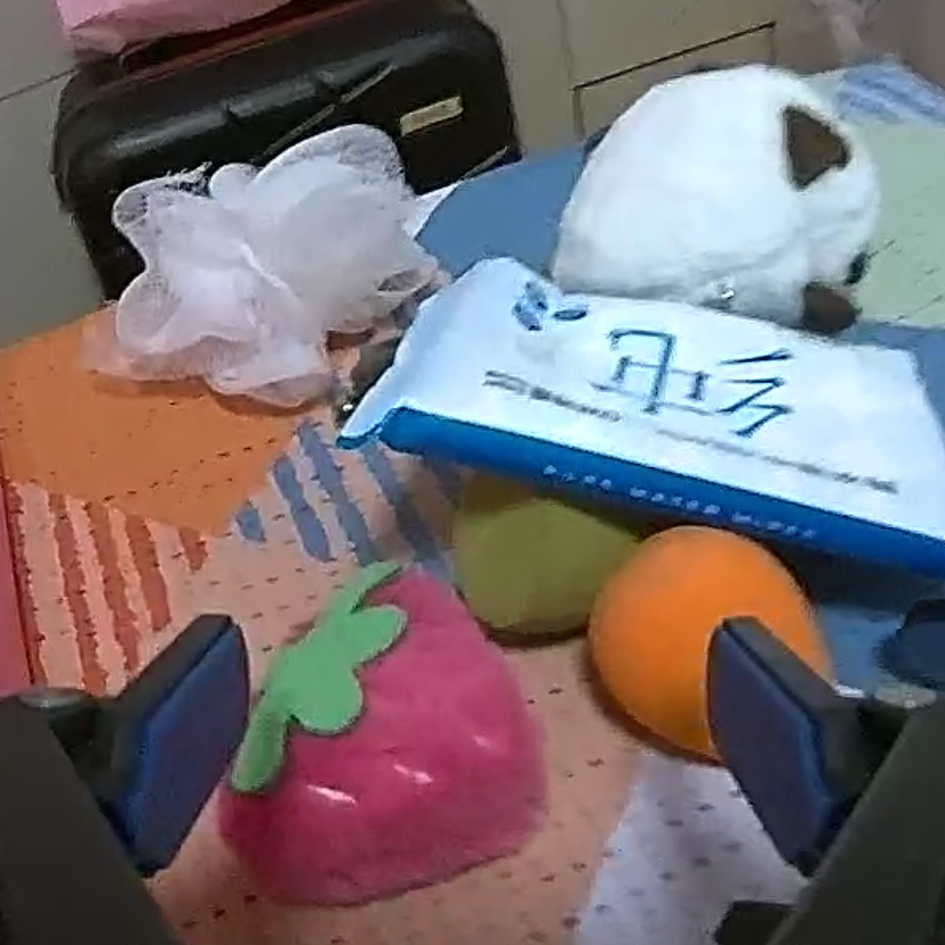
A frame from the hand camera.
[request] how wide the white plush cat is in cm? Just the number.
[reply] 7.4
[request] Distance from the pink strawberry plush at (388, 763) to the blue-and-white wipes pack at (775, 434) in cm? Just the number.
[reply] 10.0
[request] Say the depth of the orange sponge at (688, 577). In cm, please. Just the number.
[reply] 21.1
